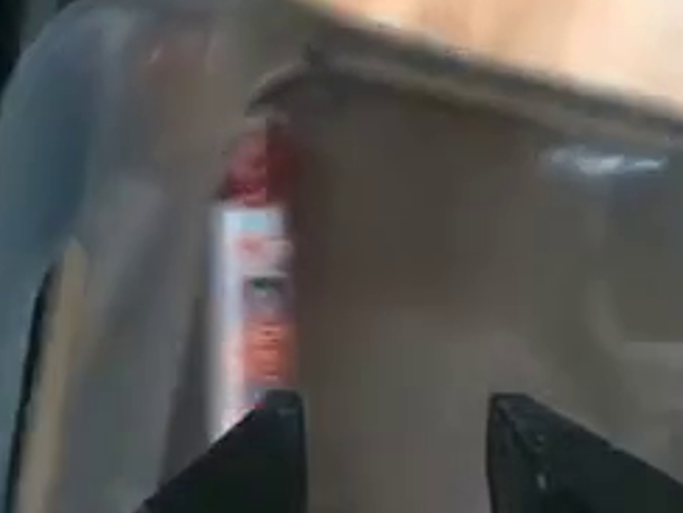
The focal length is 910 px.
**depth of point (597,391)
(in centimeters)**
Approximately 18.5 centimeters

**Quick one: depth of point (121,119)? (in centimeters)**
Approximately 18.2 centimeters

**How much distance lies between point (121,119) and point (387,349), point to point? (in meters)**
Approximately 0.071 meters

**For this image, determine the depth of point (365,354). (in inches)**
Approximately 7.4 inches

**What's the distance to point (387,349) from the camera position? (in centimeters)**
Approximately 18.8 centimeters

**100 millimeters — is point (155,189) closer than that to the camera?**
No

